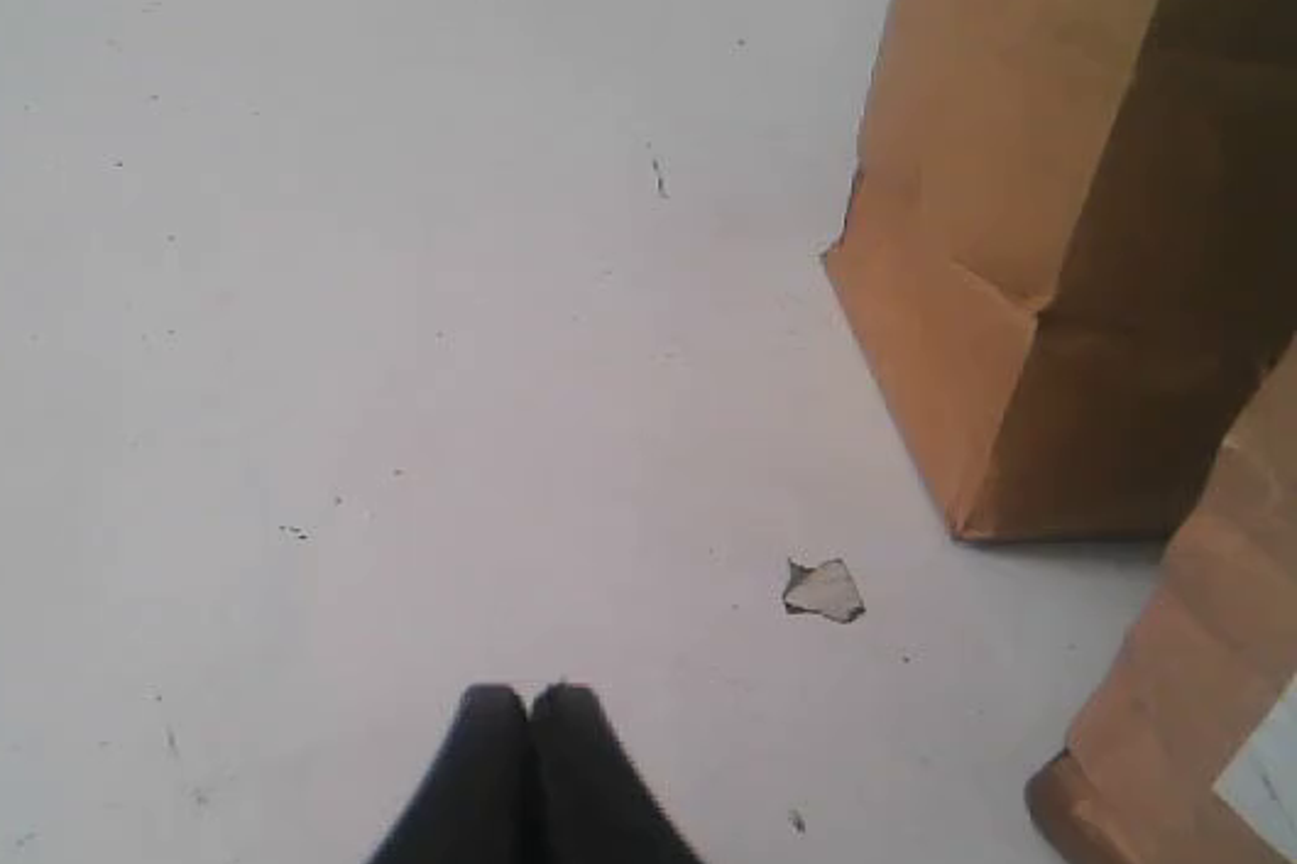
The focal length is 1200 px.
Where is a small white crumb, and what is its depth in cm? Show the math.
Pixel: (823, 588)
Edge pixels: (781, 591), (860, 591)
Span in pixels = 860 - 781 = 79 px
Real span ≈ 2.0 cm
Depth = focal length · real span / span in pixels = 1200 · 2.0 / 79 = 30.4 cm
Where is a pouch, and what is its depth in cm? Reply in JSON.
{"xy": [1200, 730], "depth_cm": 21.7}
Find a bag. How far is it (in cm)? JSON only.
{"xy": [1065, 214], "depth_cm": 25.0}
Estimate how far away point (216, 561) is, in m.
0.315
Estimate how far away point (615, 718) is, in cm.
28.0
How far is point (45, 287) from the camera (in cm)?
40.7
